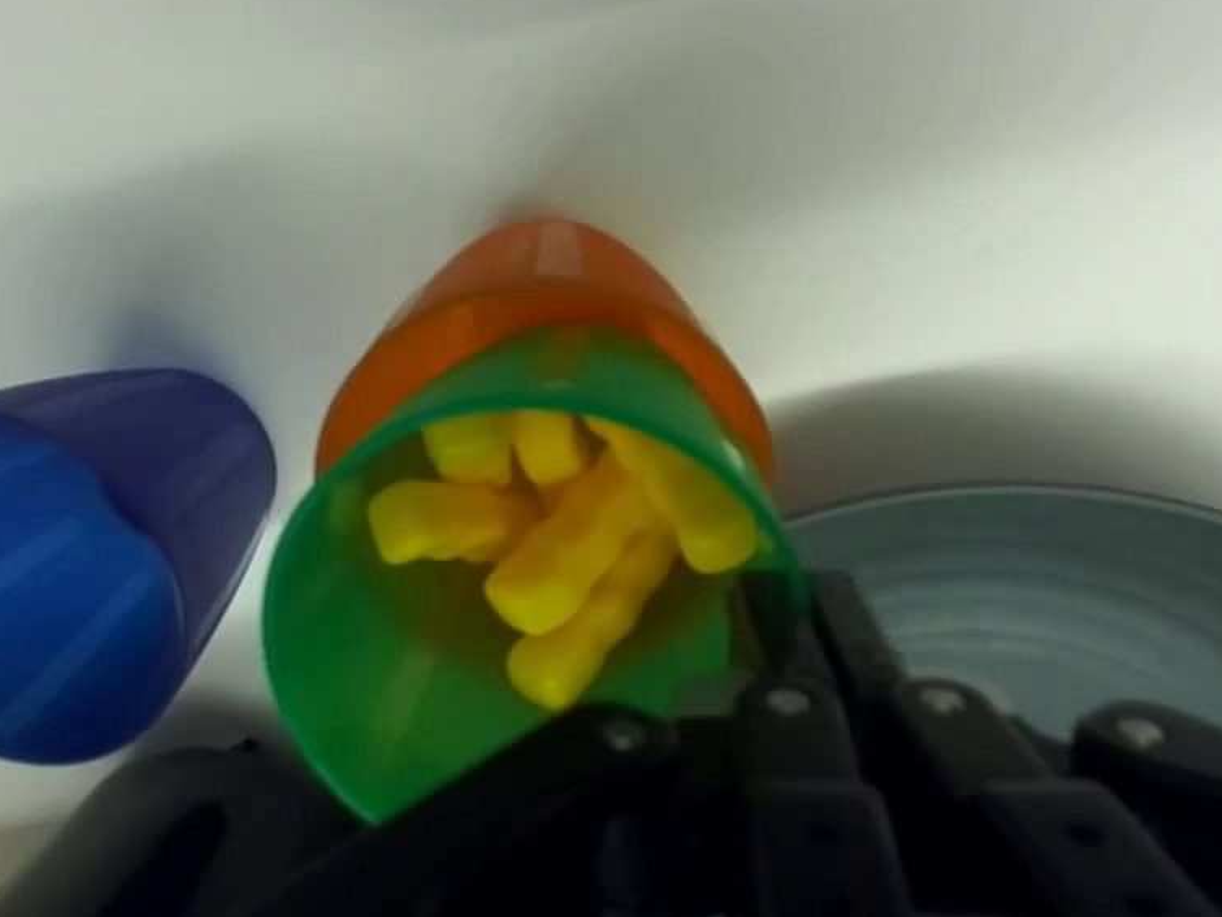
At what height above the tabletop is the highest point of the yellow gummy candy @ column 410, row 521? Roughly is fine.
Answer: 11 cm
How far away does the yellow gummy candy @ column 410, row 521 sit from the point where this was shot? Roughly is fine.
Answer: 19 cm
